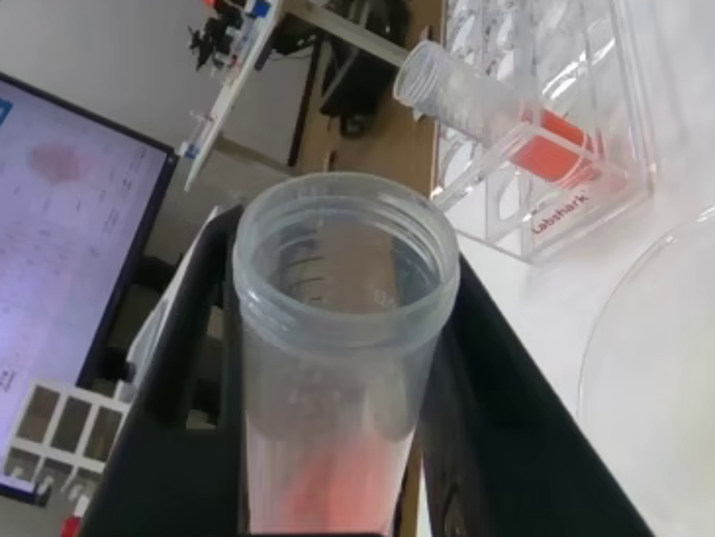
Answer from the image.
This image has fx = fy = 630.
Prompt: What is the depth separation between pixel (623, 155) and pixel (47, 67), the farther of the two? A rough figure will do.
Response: about 3.2 metres

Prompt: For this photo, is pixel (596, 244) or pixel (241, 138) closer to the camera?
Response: pixel (596, 244)

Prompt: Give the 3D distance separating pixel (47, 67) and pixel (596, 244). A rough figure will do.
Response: about 3.9 metres

